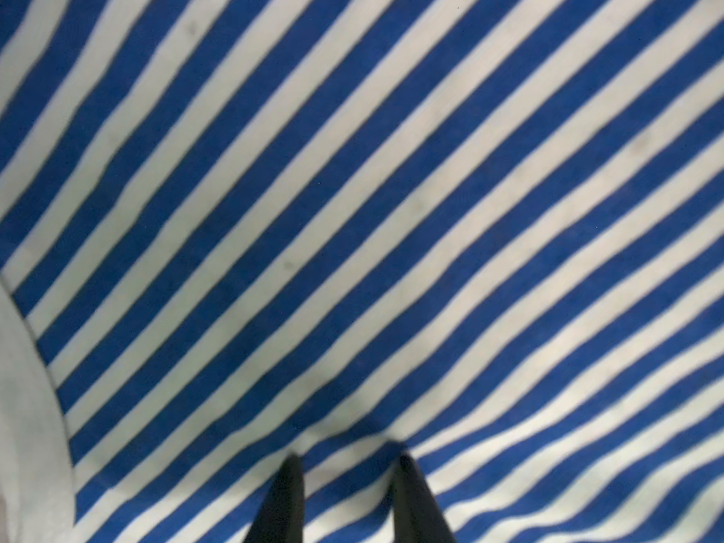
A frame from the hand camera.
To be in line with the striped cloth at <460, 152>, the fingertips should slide 2 centimetres to the right.
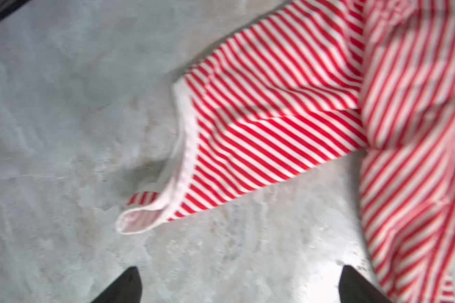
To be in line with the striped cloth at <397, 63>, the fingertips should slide 14 centimetres to the right.
